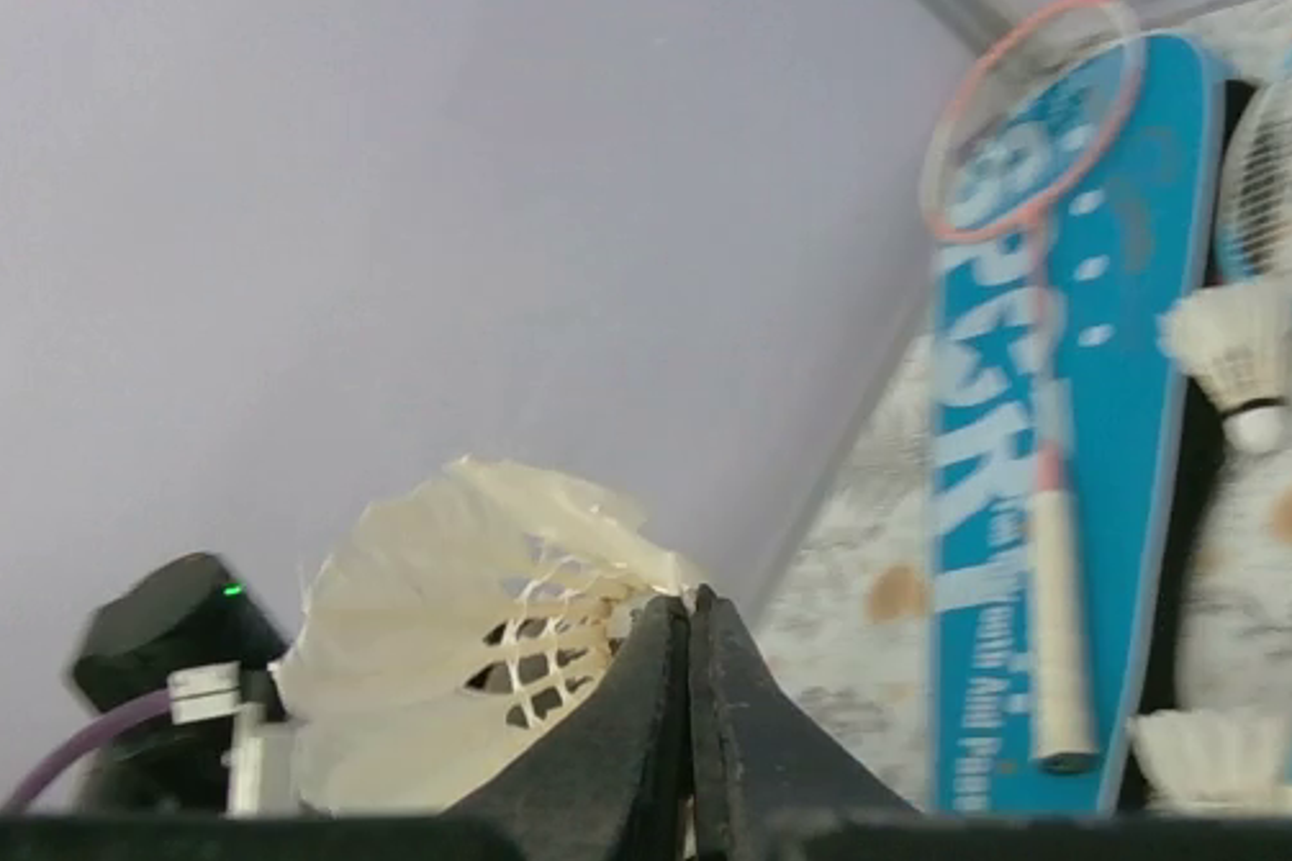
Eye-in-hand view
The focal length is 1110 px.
To tow the white feather shuttlecock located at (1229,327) toward the nearer side edge of the picture, do you pull it right? Answer in JSON.
=> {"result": "yes"}
Which way should the white feather shuttlecock slide to reach the nearer side edge of the photo, left or right? Answer in JSON.
=> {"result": "right"}
To push the blue cover located at (1131,245) off the farther of the photo's left and right edges, which side of it do I poke, left or right? Answer in JSON.
=> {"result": "right"}
